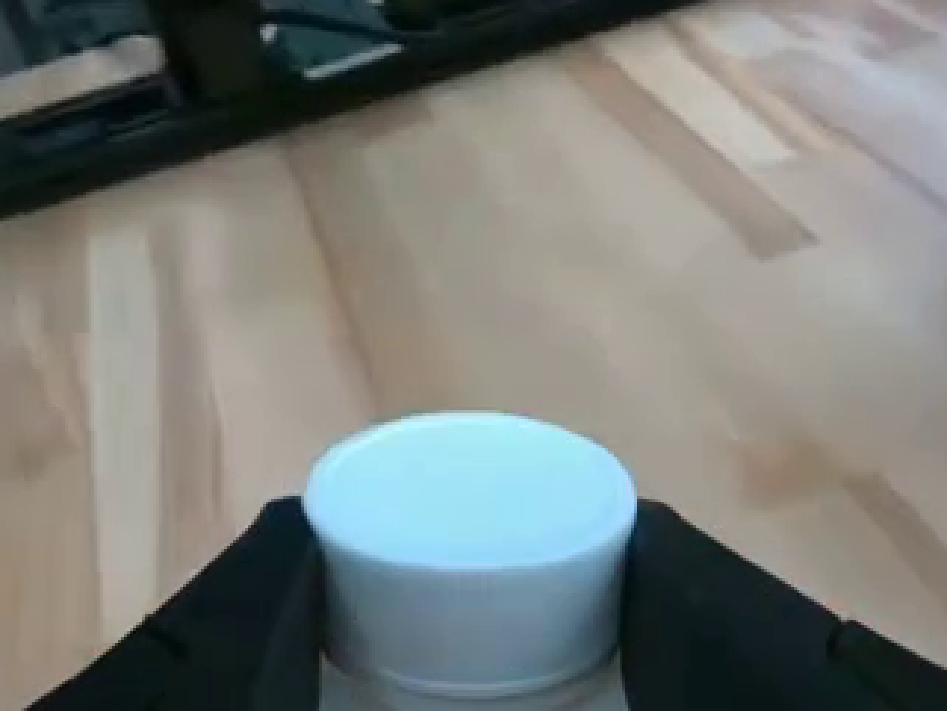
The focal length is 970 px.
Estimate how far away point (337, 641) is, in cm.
9.8
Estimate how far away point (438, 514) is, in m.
0.097
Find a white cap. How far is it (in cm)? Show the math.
Position in the image: (470, 508)
Edge pixels: (323, 556), (621, 556)
Apparent size = 621 - 323 = 298 px
Real size ≈ 2.9 cm
Depth = focal length · real size / apparent size = 970 · 2.9 / 298 = 9.4 cm
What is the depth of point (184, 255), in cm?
41.6
